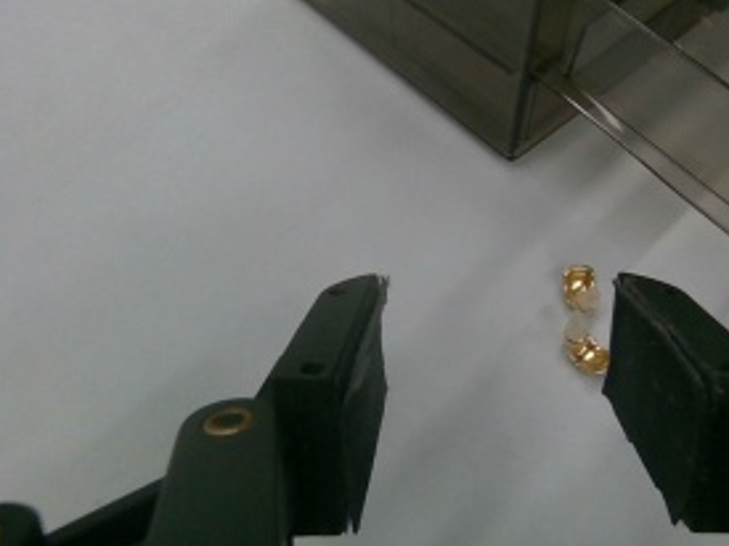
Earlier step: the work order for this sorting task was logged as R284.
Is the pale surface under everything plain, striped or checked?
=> Plain
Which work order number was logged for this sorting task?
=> R284
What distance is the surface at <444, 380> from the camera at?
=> Around 15.3 centimeters.
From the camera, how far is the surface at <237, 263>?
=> Around 17.7 centimeters.
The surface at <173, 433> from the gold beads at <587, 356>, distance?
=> Around 11.1 centimeters.
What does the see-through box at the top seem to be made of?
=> Tinted clear plastic
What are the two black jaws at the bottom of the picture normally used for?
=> Gripping and picking things up
